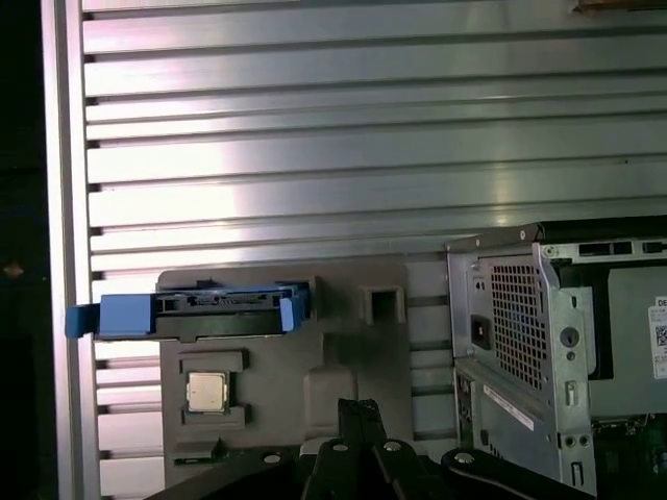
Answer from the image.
Give me the direct distance from the surface at (x=92, y=367) to the surface at (x=558, y=435). (in m) Return JSON.
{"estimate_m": 0.364}
If I'm looking through this camera, how far away is the surface at (x=558, y=435), in m? Return JSON.
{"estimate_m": 0.194}
What distance is the surface at (x=92, y=367) from the camera at, in m? Return JSON.
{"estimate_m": 0.363}
Along the viewing direction, how far away is the surface at (x=336, y=77), in m? Return JSON.
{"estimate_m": 0.373}
What's the distance to the surface at (x=633, y=34) from the camera position, in m? Return JSON.
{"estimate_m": 0.377}
0.2 m: is the surface at (x=474, y=350) farther than that from the camera? Return JSON.
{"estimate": true}
Which of the surface at (x=426, y=438) and the surface at (x=551, y=351) is at the front, depth-wise? Return JSON.
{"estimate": "surface at (x=551, y=351)"}
